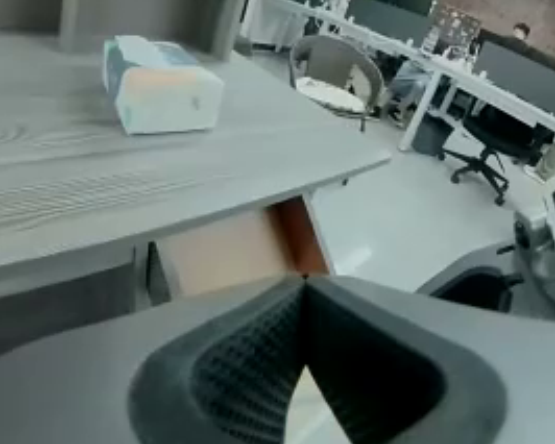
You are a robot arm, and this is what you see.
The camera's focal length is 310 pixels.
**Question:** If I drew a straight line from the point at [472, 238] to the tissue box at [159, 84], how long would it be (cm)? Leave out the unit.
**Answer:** 193.0

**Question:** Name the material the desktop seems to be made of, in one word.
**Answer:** Wood

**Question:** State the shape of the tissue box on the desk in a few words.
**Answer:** Rectangular box

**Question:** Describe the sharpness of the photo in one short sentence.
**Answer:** The photo is somewhat soft and blurry, especially in the background.

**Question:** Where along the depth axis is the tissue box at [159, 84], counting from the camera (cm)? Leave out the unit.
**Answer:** 23.5

